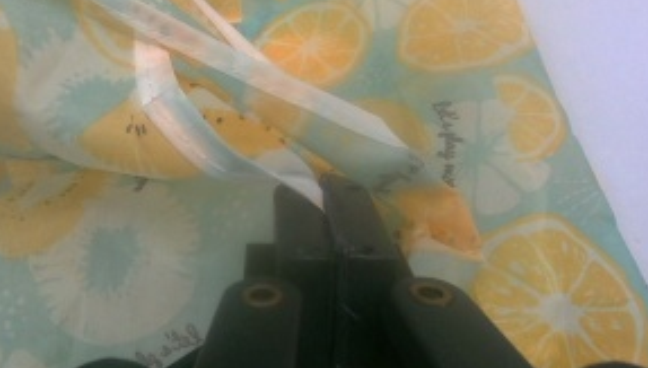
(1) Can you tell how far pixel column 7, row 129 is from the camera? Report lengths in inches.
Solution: 5.0
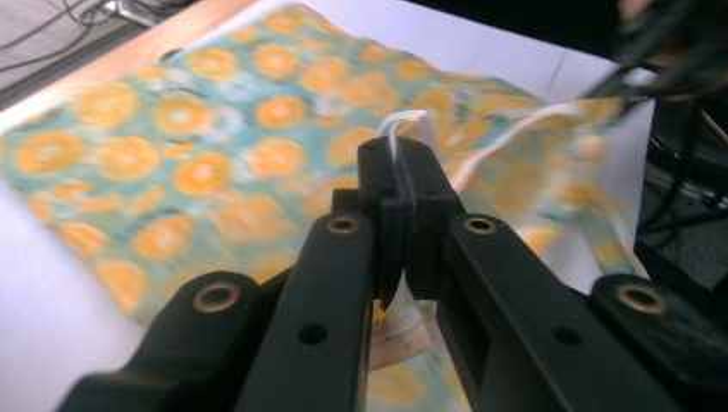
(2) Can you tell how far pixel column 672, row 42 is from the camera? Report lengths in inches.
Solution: 8.9
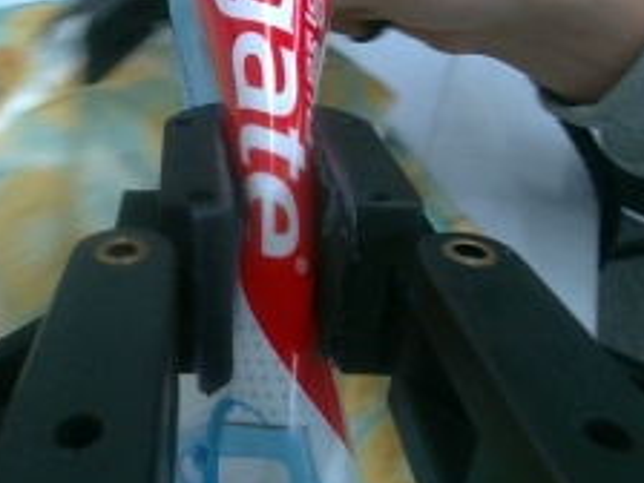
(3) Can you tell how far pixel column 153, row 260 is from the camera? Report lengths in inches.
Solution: 3.0
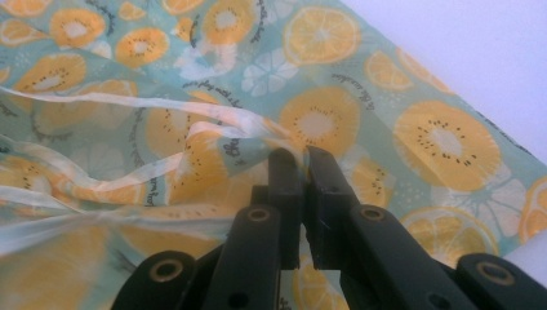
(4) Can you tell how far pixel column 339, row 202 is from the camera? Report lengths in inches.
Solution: 3.0
